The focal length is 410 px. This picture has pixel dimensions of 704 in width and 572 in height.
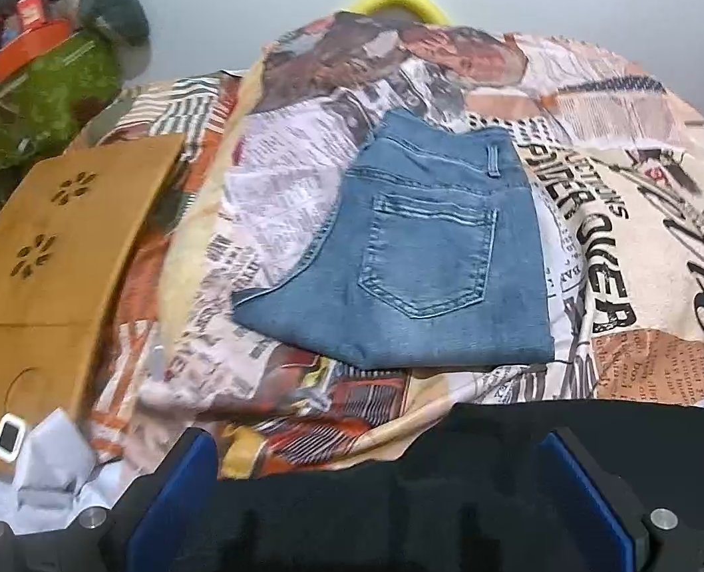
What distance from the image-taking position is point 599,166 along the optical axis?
392 mm

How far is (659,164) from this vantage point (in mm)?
429

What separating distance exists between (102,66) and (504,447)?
154.2 centimetres

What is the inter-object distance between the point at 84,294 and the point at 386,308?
1.044ft

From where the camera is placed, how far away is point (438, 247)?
0.35m

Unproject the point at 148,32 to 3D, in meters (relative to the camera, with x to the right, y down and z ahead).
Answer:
(-0.717, -0.894, 1.101)

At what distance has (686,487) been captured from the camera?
151 mm

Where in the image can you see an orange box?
(31, 34)

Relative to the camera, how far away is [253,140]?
465 millimetres

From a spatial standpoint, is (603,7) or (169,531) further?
(603,7)

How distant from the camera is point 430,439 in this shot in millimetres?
219

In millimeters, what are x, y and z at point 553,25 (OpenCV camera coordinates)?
(668, -922, 1081)

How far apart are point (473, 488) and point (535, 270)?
19.1 cm

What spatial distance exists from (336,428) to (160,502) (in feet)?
0.64

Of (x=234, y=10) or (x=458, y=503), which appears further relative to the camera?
(x=234, y=10)

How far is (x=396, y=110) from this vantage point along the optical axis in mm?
458

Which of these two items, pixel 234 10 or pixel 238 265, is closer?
pixel 238 265

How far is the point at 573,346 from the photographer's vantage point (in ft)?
0.87

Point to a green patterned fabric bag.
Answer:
(38, 104)
